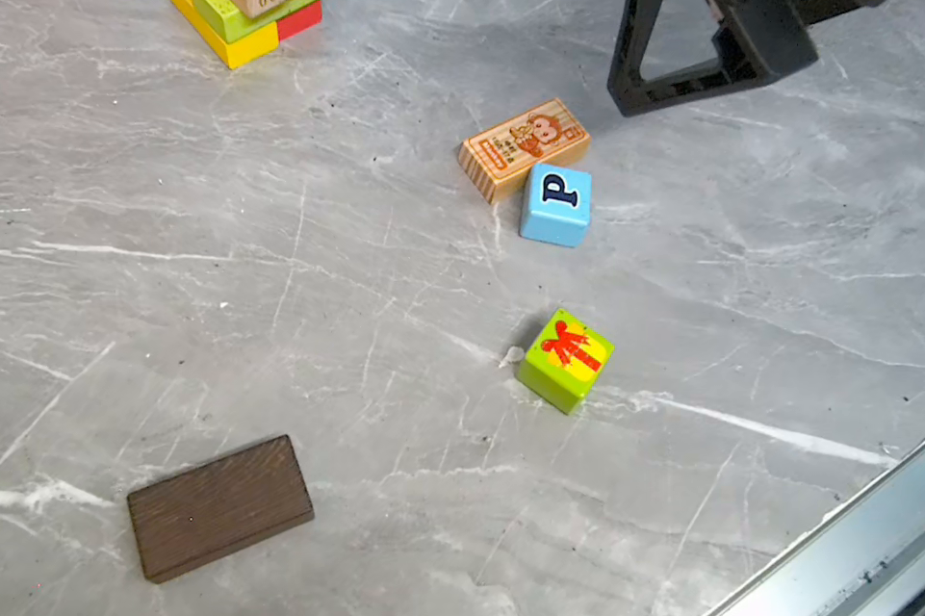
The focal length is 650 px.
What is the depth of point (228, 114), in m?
0.325
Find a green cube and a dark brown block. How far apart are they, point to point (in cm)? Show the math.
Green cube: pixel (566, 359), depth: about 26.6 cm
Dark brown block: pixel (219, 508), depth: about 23.3 cm
Gap across the image: about 14.0 cm
Depth gap = 26.6 - 23.3 = 3.3 cm
Straight-line distance = sqrt(gap across the image^2 + depth gap^2) = sqrt(14.0^2 + 3.3^2) = 14.4 cm
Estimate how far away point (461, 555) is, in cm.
24.9
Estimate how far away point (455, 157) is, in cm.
32.9
